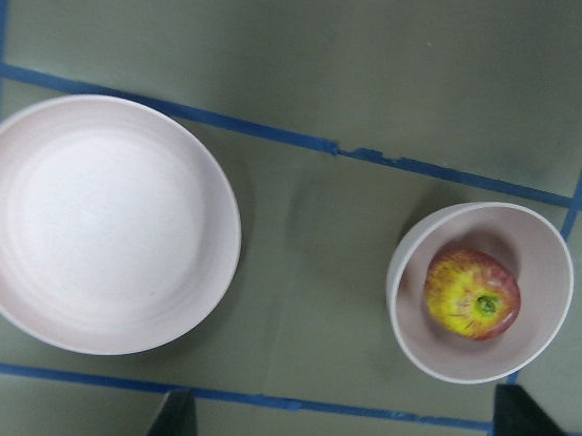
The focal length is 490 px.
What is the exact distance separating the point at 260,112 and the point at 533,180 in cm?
25.5

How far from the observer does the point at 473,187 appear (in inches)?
17.07

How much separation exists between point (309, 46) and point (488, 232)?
228 millimetres

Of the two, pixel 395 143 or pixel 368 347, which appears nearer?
pixel 395 143

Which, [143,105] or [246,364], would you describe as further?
[246,364]

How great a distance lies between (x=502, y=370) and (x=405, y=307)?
0.094 meters

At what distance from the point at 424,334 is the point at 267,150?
0.698ft

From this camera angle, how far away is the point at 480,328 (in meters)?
0.395

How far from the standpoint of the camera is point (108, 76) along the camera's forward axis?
0.376 metres

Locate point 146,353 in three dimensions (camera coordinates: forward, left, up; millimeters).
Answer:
(433, 127, -120)

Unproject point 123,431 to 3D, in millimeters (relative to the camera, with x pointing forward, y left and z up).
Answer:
(449, 154, -196)

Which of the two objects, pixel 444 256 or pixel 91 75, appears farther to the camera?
pixel 444 256

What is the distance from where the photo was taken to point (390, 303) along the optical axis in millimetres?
387

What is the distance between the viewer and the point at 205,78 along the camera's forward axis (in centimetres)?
38.4

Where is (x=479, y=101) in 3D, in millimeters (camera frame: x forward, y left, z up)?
(414, -162, 100)

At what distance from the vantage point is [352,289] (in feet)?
1.451

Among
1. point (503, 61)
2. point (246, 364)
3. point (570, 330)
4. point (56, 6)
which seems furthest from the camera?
point (570, 330)

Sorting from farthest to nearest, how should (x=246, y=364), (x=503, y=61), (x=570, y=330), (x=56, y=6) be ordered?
1. (x=570, y=330)
2. (x=246, y=364)
3. (x=503, y=61)
4. (x=56, y=6)

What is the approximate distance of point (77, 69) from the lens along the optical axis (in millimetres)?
372

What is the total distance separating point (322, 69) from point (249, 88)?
6.0 cm

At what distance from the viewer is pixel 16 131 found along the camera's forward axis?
358 mm

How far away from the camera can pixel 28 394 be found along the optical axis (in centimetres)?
43.0

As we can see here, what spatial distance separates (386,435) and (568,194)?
0.964 feet
